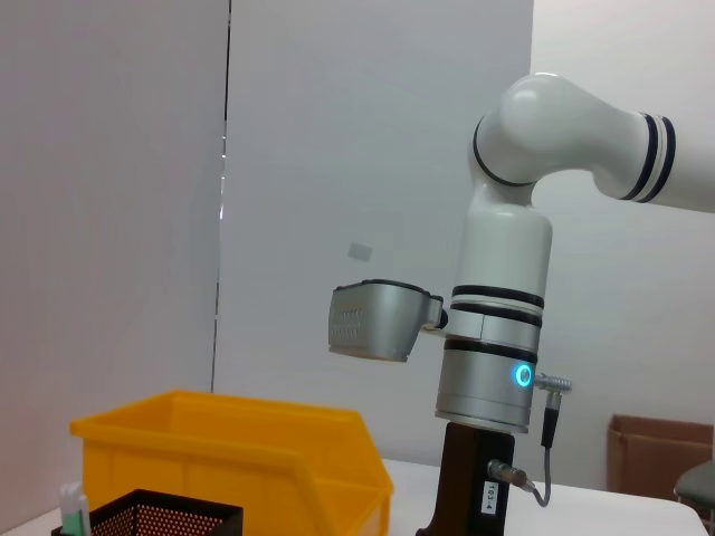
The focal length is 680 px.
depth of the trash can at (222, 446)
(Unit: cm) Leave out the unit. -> 46.9
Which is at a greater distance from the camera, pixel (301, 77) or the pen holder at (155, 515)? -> pixel (301, 77)
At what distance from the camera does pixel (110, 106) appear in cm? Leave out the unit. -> 70.7
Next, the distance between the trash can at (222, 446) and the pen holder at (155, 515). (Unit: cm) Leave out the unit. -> 7.7
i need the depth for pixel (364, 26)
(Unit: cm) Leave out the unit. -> 88.5
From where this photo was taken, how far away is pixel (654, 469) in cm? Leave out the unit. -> 225.6
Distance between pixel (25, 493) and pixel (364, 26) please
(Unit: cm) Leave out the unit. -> 66.0
